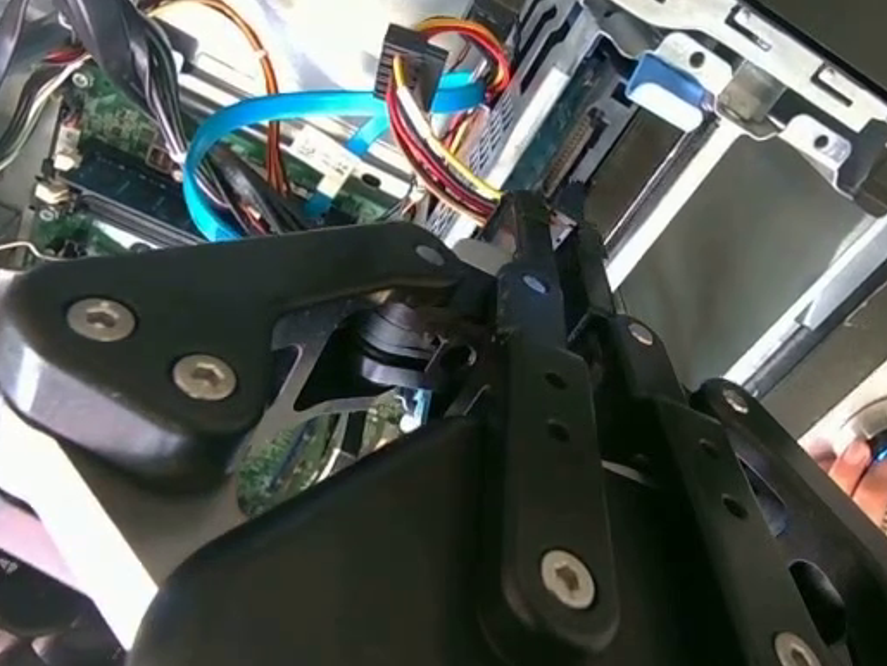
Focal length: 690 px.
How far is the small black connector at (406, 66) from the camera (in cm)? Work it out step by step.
True span ≈ 1.4 cm
Edges: (380, 59), (440, 76)
Span in pixels = √((440 - 380)² + (76 - 59)²) = 62 px
Distance from the camera = focal length · true span / span in pixels = 690 · 1.4 / 62 = 15.6 cm
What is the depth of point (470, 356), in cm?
11.2
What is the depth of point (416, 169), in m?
0.161
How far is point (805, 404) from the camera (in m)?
0.175
